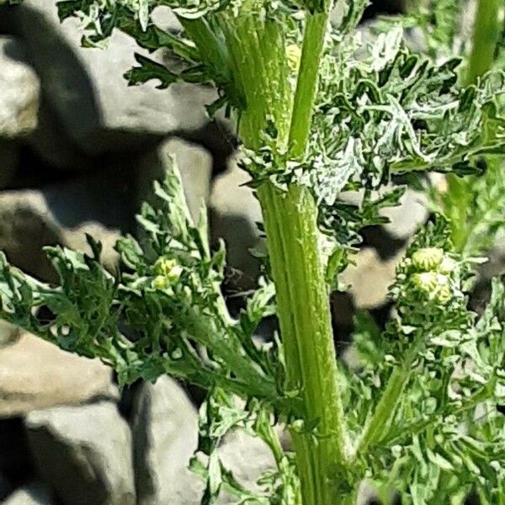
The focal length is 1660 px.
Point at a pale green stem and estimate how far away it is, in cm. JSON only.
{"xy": [306, 82], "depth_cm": 27.4}
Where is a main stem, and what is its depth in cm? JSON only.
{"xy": [305, 299], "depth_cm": 29.2}
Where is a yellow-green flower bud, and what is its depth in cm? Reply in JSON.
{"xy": [433, 284], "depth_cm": 29.0}
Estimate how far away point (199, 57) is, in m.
0.281
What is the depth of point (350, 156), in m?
0.266
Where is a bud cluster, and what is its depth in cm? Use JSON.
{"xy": [433, 273], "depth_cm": 29.1}
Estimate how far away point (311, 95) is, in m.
0.276
